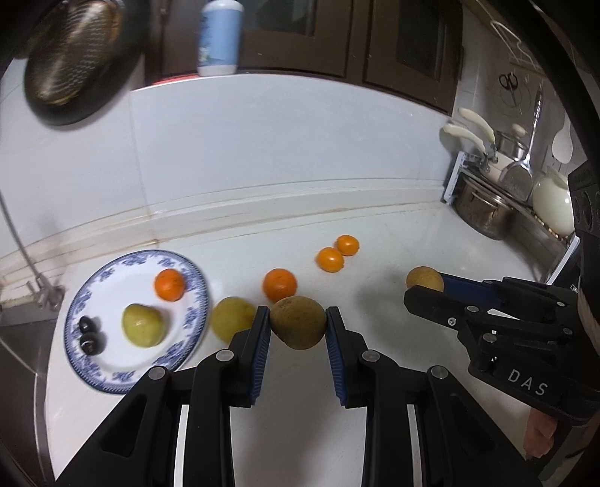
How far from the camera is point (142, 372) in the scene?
16.7 cm

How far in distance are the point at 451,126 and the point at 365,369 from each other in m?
0.568

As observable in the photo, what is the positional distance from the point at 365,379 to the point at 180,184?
346 millimetres

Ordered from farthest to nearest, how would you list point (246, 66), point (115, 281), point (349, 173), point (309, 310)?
1. point (349, 173)
2. point (246, 66)
3. point (115, 281)
4. point (309, 310)

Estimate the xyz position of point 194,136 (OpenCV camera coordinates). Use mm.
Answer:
(-146, -166, 272)

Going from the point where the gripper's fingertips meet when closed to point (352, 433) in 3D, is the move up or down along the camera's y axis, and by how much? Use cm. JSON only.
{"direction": "down", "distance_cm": 12.5}

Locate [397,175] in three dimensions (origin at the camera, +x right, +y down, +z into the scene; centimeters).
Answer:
(22.6, -17.7, 46.7)

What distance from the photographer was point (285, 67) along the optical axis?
0.300 metres

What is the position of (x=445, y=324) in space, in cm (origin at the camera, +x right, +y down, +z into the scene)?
(8.6, 4.1, 11.0)

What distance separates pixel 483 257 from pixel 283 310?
498 mm

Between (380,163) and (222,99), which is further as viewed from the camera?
(380,163)

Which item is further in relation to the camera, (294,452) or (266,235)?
(266,235)

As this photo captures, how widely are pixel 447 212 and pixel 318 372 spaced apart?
0.545 m

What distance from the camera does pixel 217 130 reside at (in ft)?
0.920

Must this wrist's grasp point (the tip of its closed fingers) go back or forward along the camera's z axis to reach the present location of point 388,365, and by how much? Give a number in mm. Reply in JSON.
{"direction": "back", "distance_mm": 58}

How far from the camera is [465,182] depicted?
1.523 ft

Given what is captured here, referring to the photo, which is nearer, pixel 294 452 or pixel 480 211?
pixel 294 452

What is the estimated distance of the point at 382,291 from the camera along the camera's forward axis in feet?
0.959

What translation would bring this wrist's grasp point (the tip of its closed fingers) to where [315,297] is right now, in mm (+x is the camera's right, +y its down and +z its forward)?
(22, 18, 147)

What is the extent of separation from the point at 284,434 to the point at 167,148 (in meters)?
0.368

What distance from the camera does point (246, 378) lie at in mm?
71

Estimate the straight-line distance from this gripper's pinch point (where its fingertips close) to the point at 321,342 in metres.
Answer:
0.118

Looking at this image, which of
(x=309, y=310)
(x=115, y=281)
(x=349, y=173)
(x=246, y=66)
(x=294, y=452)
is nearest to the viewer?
(x=309, y=310)

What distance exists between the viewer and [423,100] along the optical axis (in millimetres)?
425

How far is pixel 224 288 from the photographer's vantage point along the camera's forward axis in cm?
27.5

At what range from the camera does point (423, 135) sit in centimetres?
41.8

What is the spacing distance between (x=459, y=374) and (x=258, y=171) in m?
0.403
